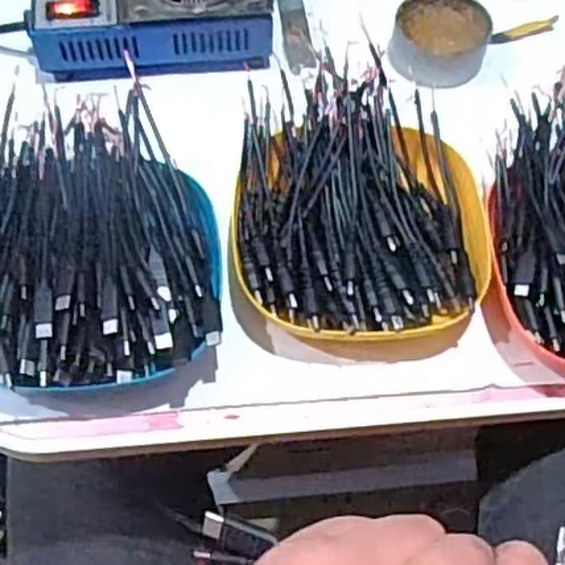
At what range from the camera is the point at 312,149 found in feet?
1.46

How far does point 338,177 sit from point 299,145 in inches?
1.24

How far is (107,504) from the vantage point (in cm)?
48.6

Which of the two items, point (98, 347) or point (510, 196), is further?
point (510, 196)

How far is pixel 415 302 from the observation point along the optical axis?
408 millimetres

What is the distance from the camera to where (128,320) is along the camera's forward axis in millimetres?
390

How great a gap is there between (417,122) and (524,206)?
84 mm

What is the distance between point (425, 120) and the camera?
469 mm

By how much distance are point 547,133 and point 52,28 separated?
303 millimetres

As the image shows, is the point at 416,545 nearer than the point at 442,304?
Yes

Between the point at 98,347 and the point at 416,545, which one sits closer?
the point at 416,545

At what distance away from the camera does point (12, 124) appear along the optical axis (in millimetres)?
449

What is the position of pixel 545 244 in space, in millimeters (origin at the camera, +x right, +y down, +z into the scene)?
(137, -19, 409)

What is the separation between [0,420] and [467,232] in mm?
268

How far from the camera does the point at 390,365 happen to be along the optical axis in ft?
1.38

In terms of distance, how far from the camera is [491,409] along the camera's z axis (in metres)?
0.41

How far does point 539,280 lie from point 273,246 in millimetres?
140

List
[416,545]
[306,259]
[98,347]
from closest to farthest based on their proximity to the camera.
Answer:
[416,545] < [98,347] < [306,259]

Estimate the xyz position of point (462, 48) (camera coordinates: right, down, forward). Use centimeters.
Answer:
(11.6, -15.1, 51.5)

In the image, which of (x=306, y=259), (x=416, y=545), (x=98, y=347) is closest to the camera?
(x=416, y=545)

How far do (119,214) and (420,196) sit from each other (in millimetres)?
166

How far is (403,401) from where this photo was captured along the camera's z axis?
0.41 meters

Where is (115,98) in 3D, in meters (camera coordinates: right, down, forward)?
(-0.094, -0.104, 0.453)
